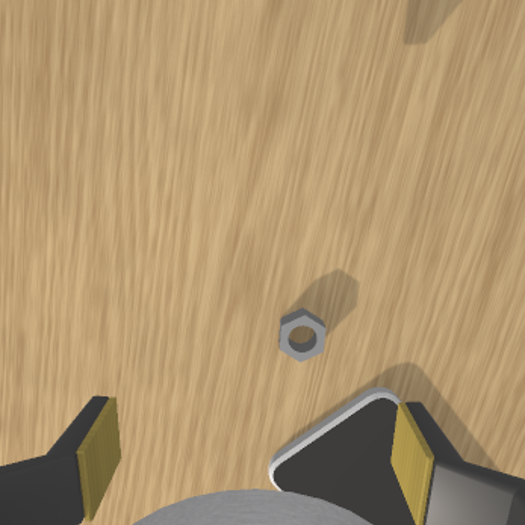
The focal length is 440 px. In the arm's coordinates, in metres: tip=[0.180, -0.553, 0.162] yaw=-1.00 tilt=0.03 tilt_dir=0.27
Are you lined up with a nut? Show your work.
Nut: at (307, 345)
Going straight down, the gripper lands at: (258, 340)
Error right in the image ~ 0.022 m
Error up in the image ~ 0.000 m
Image right, in the arm's axes = (cos(yaw), sin(yaw)) = (cos(-1.00), sin(-1.00)) = (0.540, -0.841)
Image up, in the arm's axes = (-sin(yaw), cos(yaw)) = (0.841, 0.540)
Move = error right * image right + error up * image up = 0.022 * (0.540, -0.841) + 0.000 * (0.841, 0.540) = (0.012, -0.019) m
Goal = tip + move = (0.180, -0.553) + (0.012, -0.019) = (0.192, -0.572) m
Length of the move = sqrt(0.012**2 + (-0.019)**2) = 0.022 m
Lined up (within 0.02 m)? 0.022 >= 0.02, so no
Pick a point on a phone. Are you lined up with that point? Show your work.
Phone: at (363, 477)
Going straight down, the gripper lands at: (258, 340)
Error right in the image ~ 0.052 m
Error up in the image ~ -0.067 m
Image right, in the arm's axes = (cos(yaw), sin(yaw)) = (cos(-1.00), sin(-1.00)) = (0.540, -0.841)
Image up, in the arm's axes = (-sin(yaw), cos(yaw)) = (0.841, 0.540)
Move = error right * image right + error up * image up = 0.052 * (0.540, -0.841) + (-0.067) * (0.841, 0.540) = (-0.028, -0.080) m
Goal = tip + move = (0.180, -0.553) + (-0.028, -0.080) = (0.152, -0.633) m
Length of the move = sqrt((-0.028)**2 + (-0.080)**2) = 0.085 m
Lined up (within 0.02 m)? 0.085 >= 0.02, so no
